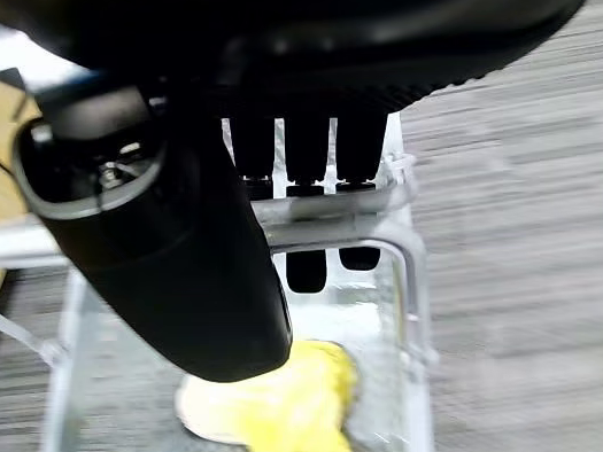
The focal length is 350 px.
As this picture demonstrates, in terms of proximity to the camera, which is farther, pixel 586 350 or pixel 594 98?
pixel 594 98

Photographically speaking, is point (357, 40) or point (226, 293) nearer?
point (357, 40)

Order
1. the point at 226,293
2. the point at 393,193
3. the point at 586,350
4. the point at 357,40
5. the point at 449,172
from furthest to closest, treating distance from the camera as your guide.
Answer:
the point at 449,172, the point at 586,350, the point at 393,193, the point at 226,293, the point at 357,40

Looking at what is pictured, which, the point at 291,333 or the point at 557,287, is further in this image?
the point at 557,287

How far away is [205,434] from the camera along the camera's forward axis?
29.0 cm

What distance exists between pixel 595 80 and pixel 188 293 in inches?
45.21

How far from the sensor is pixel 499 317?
60.8 cm

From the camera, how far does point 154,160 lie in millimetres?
58

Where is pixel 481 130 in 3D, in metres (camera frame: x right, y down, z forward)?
(0.422, -0.226, 0.843)

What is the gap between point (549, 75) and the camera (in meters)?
0.910

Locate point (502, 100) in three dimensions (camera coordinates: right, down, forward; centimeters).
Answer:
(49.3, -31.0, 88.7)

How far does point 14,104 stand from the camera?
81.2 centimetres

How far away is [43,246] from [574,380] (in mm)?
690

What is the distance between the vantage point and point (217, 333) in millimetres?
82

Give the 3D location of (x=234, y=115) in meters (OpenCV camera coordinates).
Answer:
(-0.013, -0.021, 0.064)

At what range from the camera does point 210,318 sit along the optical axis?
0.257 feet

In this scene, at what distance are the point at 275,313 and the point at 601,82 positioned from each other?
1129 mm

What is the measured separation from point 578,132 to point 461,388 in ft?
2.077

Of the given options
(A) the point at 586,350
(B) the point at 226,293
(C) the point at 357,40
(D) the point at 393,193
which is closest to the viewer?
(C) the point at 357,40

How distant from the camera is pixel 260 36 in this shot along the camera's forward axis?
0.046 meters

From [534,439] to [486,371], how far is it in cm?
10.0

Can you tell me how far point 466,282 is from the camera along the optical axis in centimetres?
64.8

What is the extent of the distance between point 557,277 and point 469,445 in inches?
12.86
